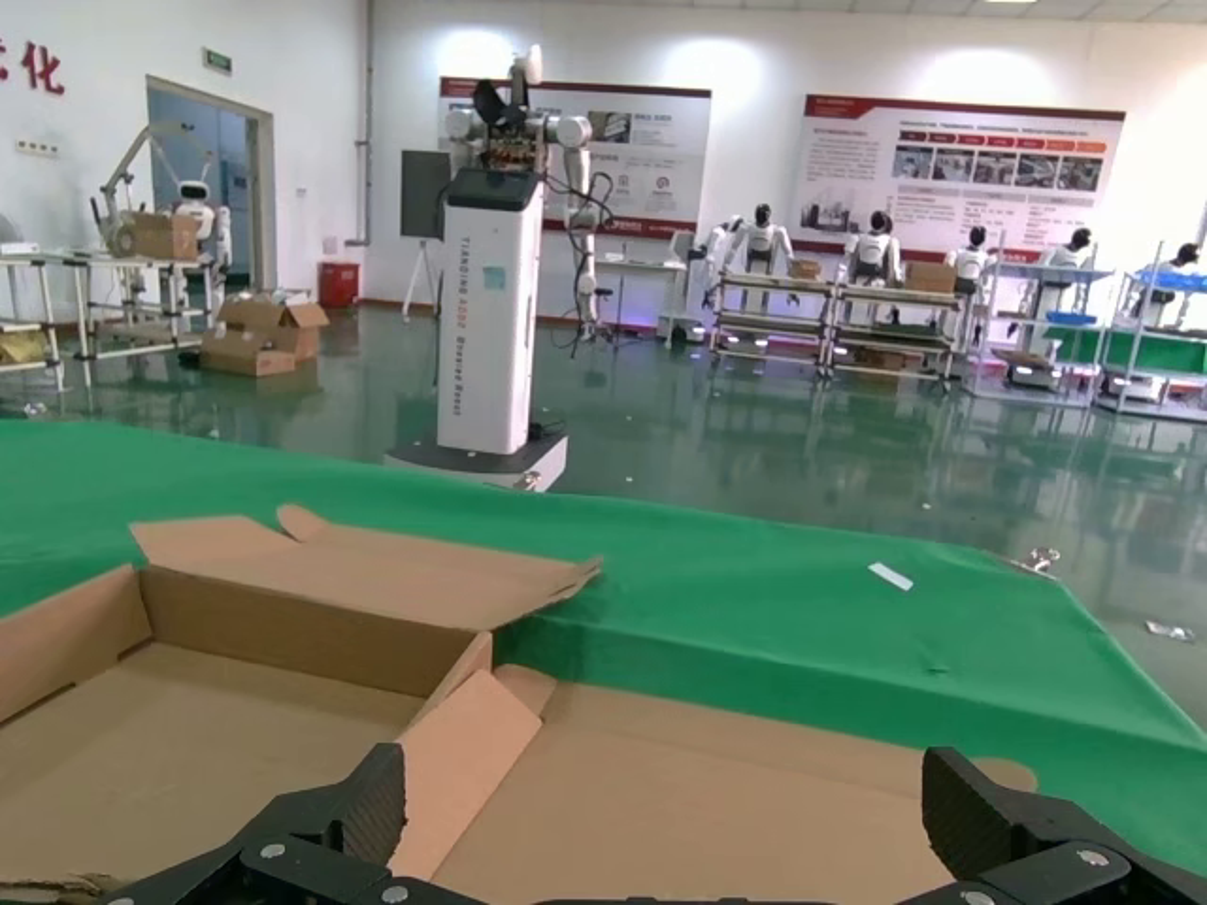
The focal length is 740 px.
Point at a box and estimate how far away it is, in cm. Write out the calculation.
Position in the image: (928, 278)
Endpoints: (907, 274), (954, 280)
Apparent size = √((954 - 907)² + (280 - 274)²) = 47 px
Actual size ≈ 35.2 cm
Depth = focal length · actual size / apparent size = 740 · 35.2 / 47 = 554.2 cm
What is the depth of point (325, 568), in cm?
57.7
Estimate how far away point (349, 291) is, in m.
6.935
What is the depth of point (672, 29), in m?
6.099
